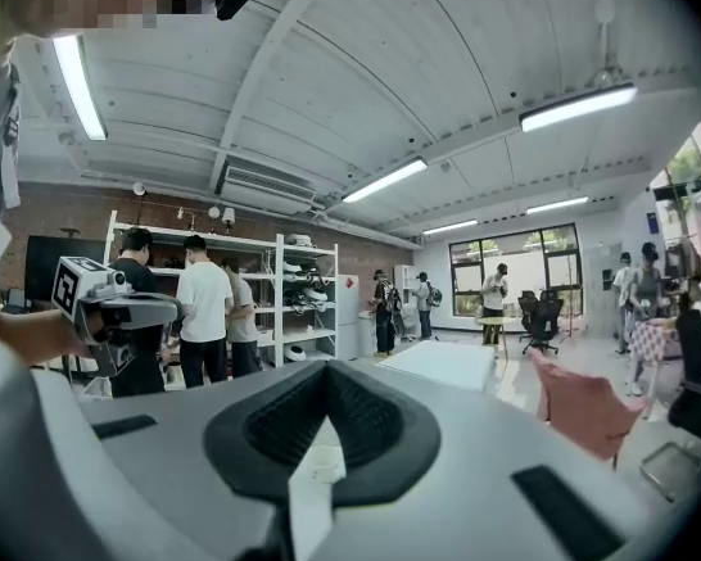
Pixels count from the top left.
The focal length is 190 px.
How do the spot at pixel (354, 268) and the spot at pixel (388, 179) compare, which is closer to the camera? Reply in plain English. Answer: The spot at pixel (388, 179), by the look of it.
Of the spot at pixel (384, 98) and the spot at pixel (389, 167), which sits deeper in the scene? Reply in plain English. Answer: The farther one is the spot at pixel (389, 167).
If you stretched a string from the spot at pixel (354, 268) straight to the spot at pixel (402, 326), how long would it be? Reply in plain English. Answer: Just about 1.60 m.
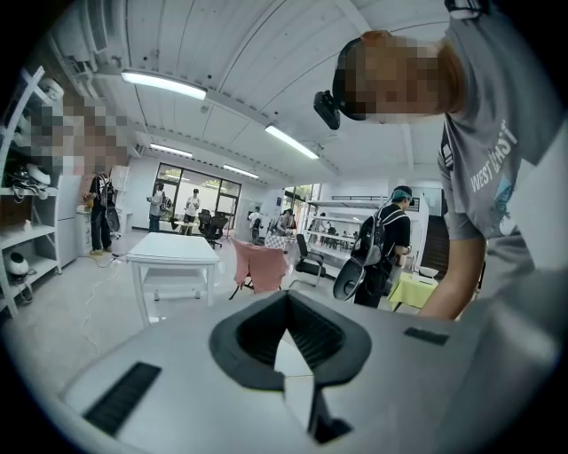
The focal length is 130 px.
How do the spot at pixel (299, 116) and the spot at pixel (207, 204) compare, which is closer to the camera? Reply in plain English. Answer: The spot at pixel (299, 116), by the look of it.
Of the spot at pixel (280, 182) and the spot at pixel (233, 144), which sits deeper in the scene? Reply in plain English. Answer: The farther one is the spot at pixel (280, 182).
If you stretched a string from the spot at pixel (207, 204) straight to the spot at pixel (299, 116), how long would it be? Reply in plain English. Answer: Just about 4.48 m.
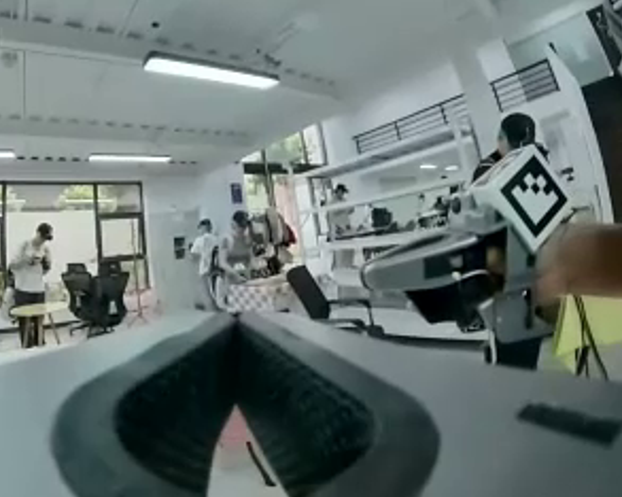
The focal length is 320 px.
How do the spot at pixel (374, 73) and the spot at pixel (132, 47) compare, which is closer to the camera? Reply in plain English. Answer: The spot at pixel (132, 47), by the look of it.
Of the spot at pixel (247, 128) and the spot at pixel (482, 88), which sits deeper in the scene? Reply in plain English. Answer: The farther one is the spot at pixel (247, 128).
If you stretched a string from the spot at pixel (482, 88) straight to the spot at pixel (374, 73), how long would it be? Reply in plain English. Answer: Just about 1.36 m.
